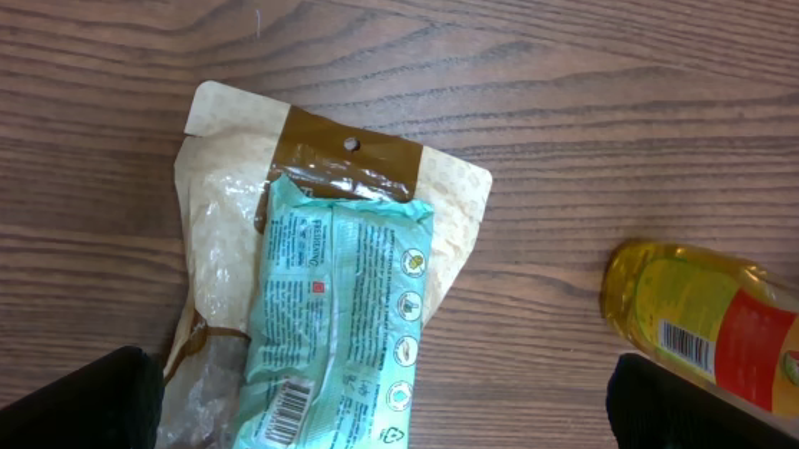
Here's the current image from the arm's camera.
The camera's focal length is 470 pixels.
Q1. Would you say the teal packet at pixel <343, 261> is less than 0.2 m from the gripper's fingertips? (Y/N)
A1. Y.

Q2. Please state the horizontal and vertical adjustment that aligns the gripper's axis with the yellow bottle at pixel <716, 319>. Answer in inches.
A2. 6.2 in right, 2.6 in down.

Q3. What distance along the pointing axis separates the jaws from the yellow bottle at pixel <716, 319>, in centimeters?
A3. About 9.9 cm.

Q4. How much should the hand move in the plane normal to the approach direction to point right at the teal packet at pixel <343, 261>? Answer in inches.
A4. 0.6 in left, 1.4 in down.

